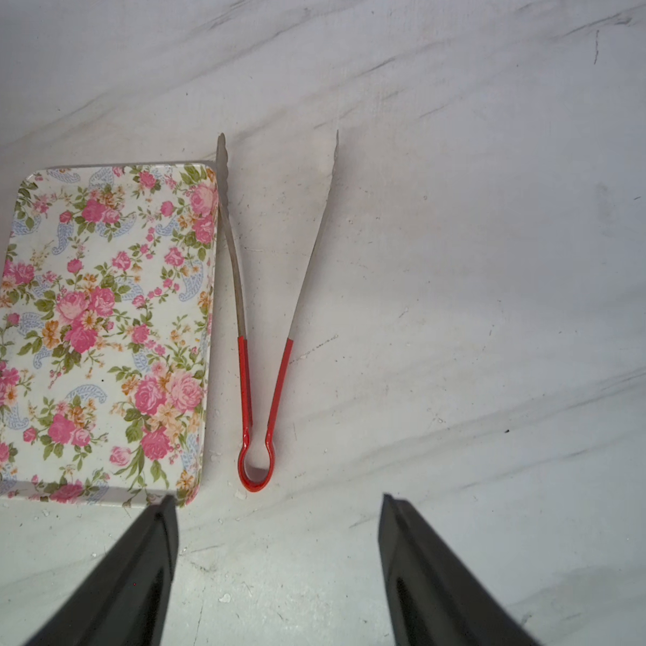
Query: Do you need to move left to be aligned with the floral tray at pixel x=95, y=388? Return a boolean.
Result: true
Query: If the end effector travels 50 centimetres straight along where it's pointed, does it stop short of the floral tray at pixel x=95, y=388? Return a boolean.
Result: false
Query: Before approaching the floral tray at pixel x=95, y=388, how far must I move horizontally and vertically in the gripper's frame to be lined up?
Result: left by 16.9 centimetres, down by 12.0 centimetres
